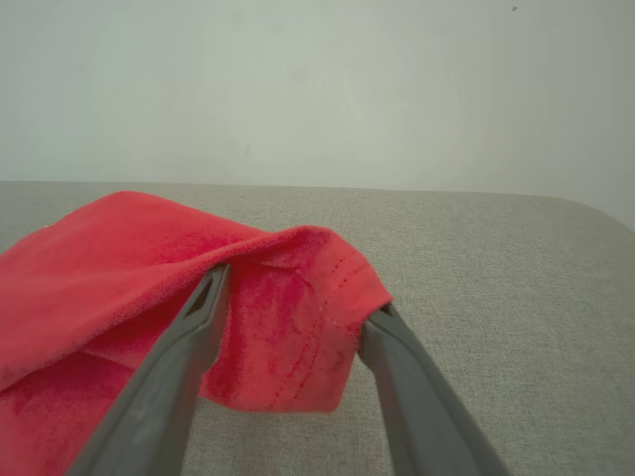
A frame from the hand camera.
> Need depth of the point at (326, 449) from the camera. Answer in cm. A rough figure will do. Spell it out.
fifteen centimetres
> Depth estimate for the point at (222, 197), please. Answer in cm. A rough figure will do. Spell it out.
thirty-nine centimetres
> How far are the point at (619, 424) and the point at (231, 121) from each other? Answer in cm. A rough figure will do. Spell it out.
fifty-eight centimetres
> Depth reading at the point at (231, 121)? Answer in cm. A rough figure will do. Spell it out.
fifty-six centimetres
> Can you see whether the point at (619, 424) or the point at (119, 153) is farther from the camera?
the point at (119, 153)
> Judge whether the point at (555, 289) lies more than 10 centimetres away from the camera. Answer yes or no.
yes
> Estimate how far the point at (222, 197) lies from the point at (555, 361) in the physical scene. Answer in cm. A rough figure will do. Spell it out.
thirty-five centimetres
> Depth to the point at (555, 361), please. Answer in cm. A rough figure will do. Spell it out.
twenty centimetres
